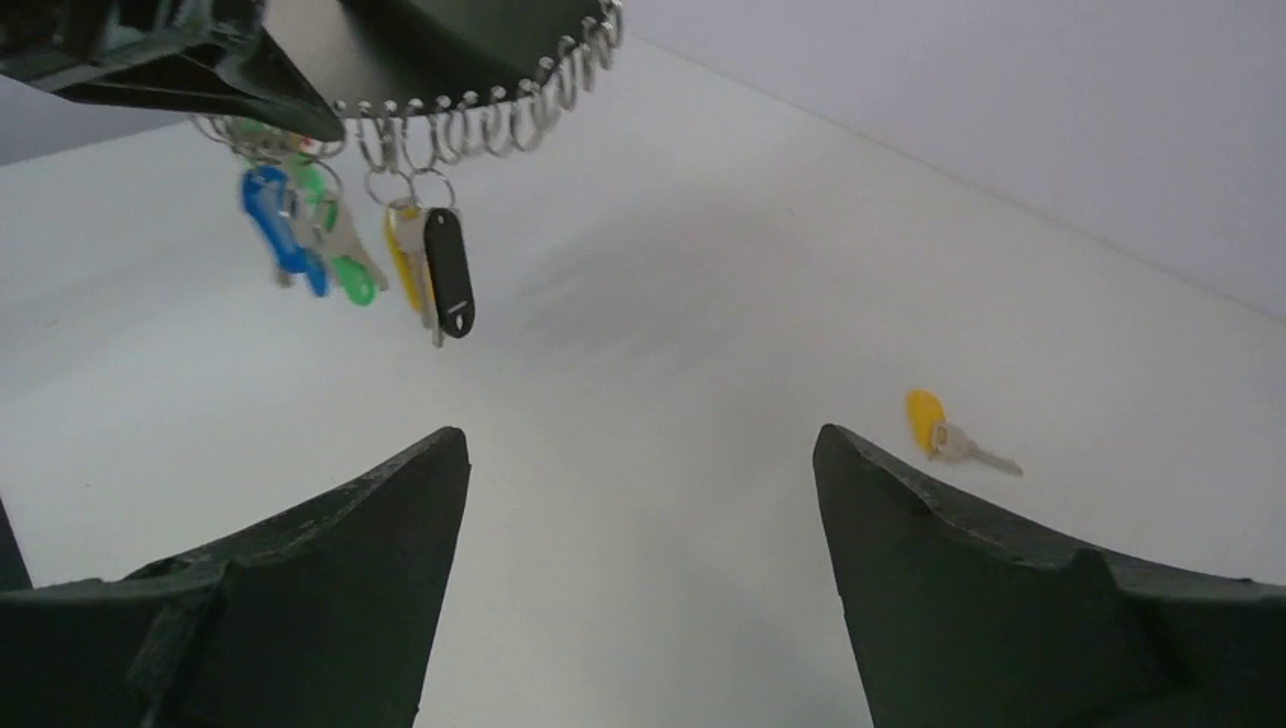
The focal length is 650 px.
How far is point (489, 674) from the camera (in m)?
0.271
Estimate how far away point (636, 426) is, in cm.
37.0
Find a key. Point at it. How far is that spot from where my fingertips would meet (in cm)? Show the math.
Where the fingertips would meet: at (640, 439), depth ≈ 14.9 cm
Key: at (957, 448), depth ≈ 37.3 cm
Forward = object depth − fingertip depth = 37.3 − 14.9 = 22.4 cm
Right of the fingertips ≈ 17.9 cm
Down from the fingertips ≈ 3.1 cm
Total distance = √(forward² + right² + down²) = √(22.4² + 17.9² + 3.1²) = 28.8 cm
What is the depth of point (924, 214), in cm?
55.4
